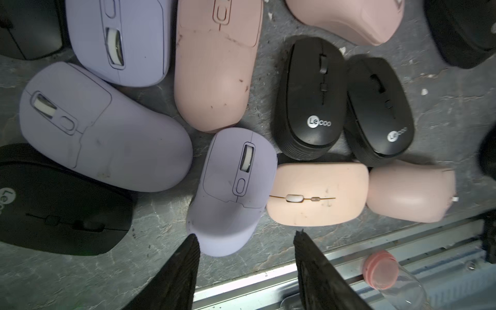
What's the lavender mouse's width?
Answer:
I'd say 2.1 inches.
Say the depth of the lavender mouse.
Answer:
Roughly 5.0 inches from the viewpoint.
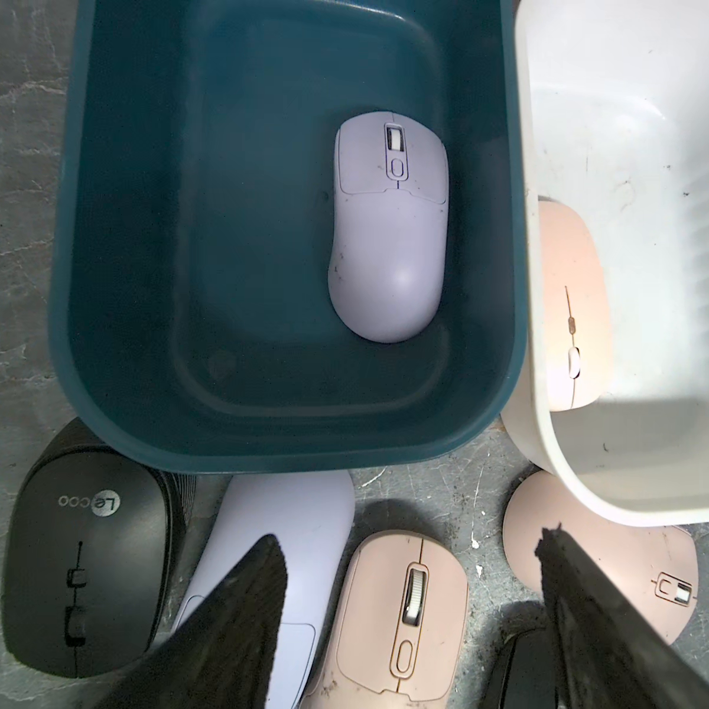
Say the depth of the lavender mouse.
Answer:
Roughly 7.1 inches from the viewpoint.
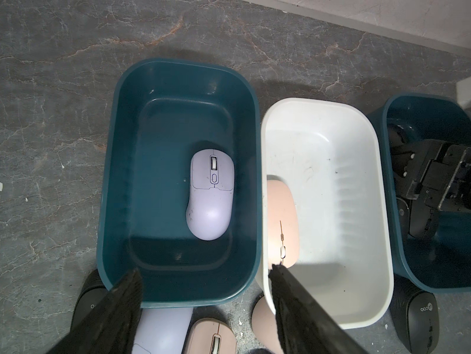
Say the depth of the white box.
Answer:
Roughly 9.6 inches from the viewpoint.
